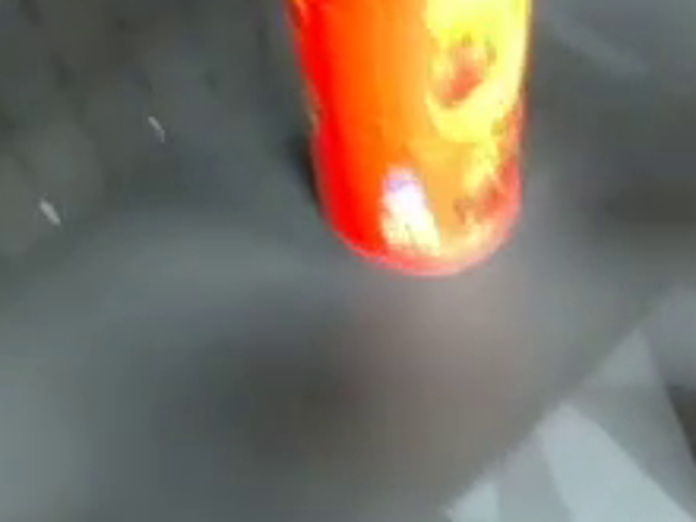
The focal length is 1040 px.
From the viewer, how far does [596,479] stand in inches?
11.86

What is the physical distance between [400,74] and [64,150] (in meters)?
0.13

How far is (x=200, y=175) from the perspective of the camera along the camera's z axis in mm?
372

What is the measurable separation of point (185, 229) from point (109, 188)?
3.4 centimetres

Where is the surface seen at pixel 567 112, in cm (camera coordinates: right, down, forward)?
(7.6, -5.2, 37.9)

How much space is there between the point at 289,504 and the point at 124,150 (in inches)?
5.53

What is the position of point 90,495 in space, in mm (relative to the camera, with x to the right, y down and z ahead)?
(-80, 72, 307)

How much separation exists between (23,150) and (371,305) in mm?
123

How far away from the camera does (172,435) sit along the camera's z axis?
317 mm

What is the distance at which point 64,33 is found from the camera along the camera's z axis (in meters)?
0.32

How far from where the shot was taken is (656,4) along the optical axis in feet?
1.33

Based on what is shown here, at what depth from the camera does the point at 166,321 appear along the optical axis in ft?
1.11

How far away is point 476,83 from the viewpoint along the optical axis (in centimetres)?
28.0

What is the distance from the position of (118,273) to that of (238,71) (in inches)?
3.49

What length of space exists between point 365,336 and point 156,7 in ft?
0.41

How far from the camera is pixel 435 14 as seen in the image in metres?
0.25

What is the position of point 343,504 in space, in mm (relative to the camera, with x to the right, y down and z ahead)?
(-2, 72, 301)

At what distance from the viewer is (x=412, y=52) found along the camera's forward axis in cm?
26.2
